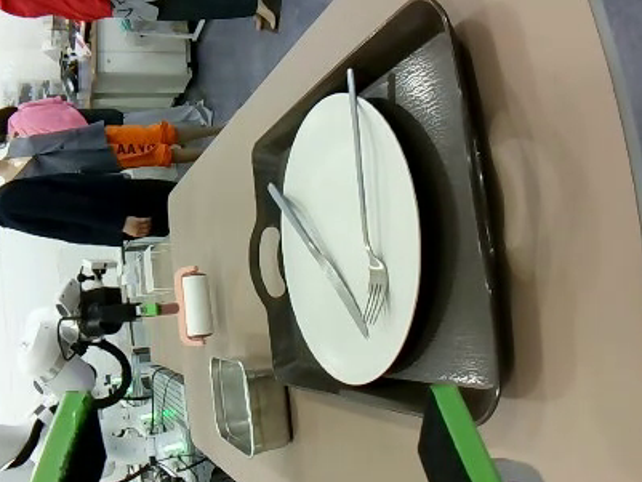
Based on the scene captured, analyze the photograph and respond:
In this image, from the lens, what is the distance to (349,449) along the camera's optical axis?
570mm

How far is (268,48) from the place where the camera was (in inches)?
111.21

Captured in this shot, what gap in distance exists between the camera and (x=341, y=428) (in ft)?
1.908

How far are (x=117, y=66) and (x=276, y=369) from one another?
4.111m

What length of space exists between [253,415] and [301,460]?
0.085 meters

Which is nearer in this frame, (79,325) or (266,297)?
(266,297)

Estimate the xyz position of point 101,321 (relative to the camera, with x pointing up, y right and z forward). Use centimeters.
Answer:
(-15.1, -41.2, 103.4)

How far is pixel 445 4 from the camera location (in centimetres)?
39.5

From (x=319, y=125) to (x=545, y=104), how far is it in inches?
10.08

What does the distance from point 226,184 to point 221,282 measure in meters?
0.170

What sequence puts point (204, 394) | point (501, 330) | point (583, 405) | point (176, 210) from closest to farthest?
point (583, 405) → point (501, 330) → point (204, 394) → point (176, 210)

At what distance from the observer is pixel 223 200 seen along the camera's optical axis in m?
0.914

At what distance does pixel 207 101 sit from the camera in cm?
392.7

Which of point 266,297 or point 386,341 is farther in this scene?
point 266,297

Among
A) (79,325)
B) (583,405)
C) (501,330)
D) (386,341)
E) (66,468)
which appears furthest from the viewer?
(79,325)

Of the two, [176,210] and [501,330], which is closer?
[501,330]

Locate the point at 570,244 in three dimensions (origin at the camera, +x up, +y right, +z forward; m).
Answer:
(-0.001, 0.144, 0.314)

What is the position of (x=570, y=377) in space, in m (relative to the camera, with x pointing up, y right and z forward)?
(-0.079, 0.149, 0.316)

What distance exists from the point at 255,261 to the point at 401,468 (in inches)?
14.75

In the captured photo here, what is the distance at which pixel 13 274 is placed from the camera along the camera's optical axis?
4.508 m

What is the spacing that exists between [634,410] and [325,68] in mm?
432

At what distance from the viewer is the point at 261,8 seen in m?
2.622

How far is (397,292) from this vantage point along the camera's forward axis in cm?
45.0
